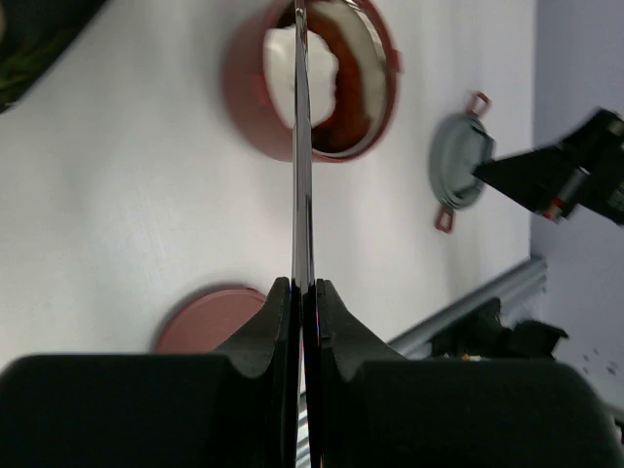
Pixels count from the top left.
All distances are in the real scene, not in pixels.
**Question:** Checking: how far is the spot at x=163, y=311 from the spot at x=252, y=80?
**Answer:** 217 mm

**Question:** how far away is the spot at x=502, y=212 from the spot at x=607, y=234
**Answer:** 236 mm

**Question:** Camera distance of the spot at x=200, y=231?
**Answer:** 358 mm

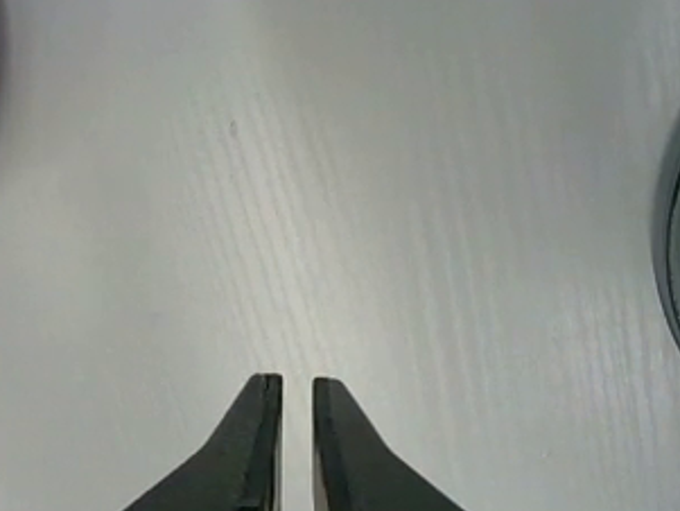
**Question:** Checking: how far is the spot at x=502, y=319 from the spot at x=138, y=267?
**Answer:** 112 mm

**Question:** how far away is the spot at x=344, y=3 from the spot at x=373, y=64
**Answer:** 18 mm

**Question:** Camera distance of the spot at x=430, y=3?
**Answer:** 230 mm

